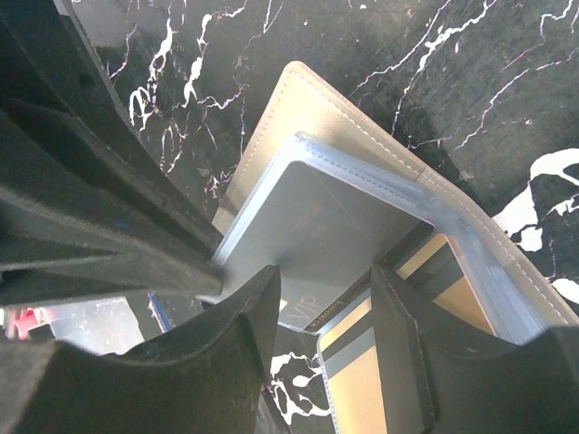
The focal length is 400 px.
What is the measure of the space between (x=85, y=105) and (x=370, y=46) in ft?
0.322

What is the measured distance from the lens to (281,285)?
0.517ft

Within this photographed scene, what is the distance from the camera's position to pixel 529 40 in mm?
108

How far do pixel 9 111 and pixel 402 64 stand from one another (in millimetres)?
121

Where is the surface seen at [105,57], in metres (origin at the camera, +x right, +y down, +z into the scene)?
(-0.136, -0.119, 0.315)

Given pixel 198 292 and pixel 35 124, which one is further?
pixel 198 292

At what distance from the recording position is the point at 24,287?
0.148 metres

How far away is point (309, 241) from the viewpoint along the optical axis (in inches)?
5.44

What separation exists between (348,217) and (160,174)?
2.71 inches

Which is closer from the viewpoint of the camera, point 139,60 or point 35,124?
point 35,124

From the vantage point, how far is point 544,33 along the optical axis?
0.346 ft

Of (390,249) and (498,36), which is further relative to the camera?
(390,249)

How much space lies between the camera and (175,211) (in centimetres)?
14.9

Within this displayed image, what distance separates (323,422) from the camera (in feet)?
0.707

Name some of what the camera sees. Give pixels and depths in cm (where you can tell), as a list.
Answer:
- orange card (456, 287): 11.8 cm
- holder (326, 106)
- light blue card (326, 227): 13.3 cm

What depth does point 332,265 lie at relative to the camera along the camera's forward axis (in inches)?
5.75

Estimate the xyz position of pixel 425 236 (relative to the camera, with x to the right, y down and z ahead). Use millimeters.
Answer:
(45, 7, 130)

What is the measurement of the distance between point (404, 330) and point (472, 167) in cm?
7.1
